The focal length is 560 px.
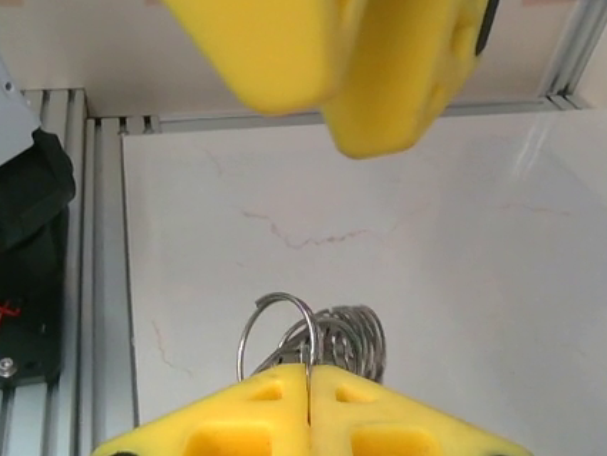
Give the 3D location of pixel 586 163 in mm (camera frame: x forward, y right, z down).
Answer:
(714, 364, -84)

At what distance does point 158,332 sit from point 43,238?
0.117 metres

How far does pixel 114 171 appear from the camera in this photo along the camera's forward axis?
0.602 meters

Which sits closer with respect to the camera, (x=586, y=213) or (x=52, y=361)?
(x=52, y=361)

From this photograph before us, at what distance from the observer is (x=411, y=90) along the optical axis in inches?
4.12

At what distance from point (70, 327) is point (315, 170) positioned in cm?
31.0

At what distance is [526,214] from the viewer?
62.5cm

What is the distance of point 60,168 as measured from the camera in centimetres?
40.4

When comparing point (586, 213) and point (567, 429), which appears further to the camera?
point (586, 213)

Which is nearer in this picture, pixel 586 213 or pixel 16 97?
pixel 16 97

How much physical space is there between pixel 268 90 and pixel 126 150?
23.11 inches

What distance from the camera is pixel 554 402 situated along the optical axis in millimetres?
457

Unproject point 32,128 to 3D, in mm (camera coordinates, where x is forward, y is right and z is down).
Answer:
(377, -185, -68)

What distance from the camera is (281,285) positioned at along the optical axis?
20.16 inches

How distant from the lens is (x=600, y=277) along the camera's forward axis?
0.567 m

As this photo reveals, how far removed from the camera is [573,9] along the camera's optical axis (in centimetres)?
81.4

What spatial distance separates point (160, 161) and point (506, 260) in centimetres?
38.3

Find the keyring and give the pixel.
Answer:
[321,332]
